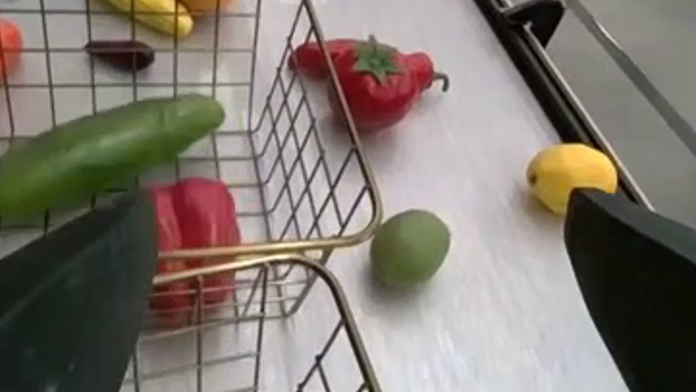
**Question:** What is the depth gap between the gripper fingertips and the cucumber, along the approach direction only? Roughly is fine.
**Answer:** 26 centimetres

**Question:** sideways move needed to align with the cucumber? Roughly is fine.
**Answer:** left: 14 centimetres

